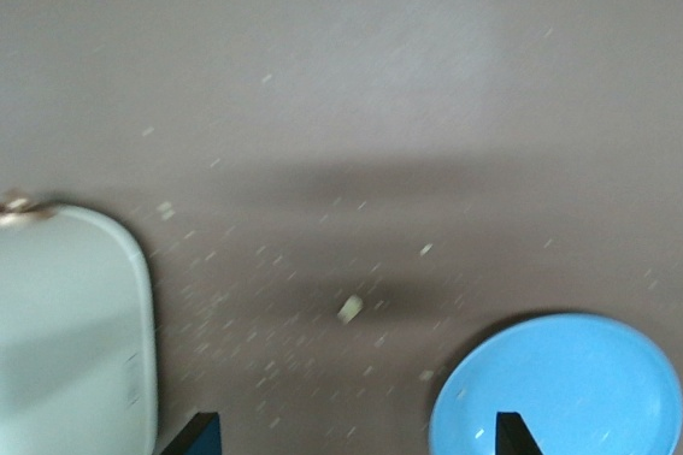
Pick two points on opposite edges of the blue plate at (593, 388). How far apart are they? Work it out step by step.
Actual size ≈ 19.9 cm
Edges: (429, 431), (681, 396)
Apparent size = √((681 - 429)² + (431 - 396)²) = 254 px
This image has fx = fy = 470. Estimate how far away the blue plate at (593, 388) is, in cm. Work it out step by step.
Depth = focal length × actual size / apparent size = 470 × 19.9 / 254 = 36.8 cm
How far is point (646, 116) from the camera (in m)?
0.328
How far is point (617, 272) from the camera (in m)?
0.359
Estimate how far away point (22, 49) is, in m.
0.315
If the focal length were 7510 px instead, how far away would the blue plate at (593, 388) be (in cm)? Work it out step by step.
Depth = focal length × actual size / apparent size = 7510 × 19.9 / 254 = 588.4 cm
